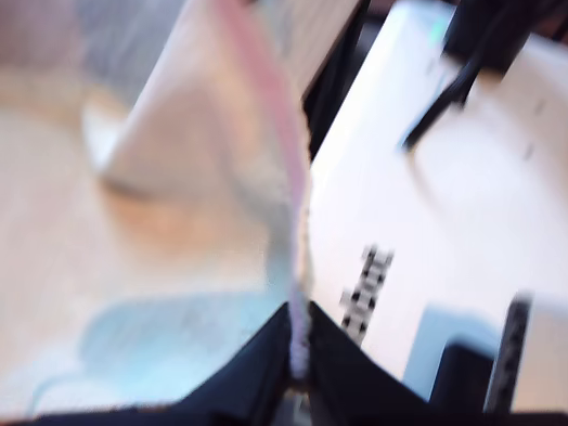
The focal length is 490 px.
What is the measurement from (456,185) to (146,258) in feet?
0.746

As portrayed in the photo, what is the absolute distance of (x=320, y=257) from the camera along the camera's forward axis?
32.6 centimetres

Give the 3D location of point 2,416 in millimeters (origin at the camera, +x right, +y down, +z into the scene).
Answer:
(-148, 108, 260)

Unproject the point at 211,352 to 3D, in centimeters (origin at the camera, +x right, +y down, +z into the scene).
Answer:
(-4.2, 8.1, 28.3)

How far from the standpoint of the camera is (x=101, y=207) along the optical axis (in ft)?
1.057

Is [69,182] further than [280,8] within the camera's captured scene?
No

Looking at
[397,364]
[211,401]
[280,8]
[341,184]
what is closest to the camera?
[211,401]

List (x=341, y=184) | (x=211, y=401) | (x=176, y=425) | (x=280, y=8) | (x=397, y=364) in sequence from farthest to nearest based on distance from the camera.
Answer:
(x=280, y=8) → (x=341, y=184) → (x=397, y=364) → (x=211, y=401) → (x=176, y=425)

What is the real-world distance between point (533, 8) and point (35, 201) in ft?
1.142

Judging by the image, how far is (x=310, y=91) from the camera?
1.302ft

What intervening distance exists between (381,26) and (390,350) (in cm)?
29.4

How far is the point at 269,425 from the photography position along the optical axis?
9.0 cm

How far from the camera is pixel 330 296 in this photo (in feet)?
1.029

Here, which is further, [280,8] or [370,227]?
[280,8]

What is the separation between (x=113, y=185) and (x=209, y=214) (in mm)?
69

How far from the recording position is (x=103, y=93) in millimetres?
368

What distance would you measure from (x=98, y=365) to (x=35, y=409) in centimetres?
3.7

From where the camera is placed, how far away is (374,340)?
30.3cm

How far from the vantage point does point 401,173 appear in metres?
0.366

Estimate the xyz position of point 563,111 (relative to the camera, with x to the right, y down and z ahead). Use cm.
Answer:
(23.4, -8.5, 41.3)

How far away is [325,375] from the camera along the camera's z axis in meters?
0.093

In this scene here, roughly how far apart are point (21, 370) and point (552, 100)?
0.439 m
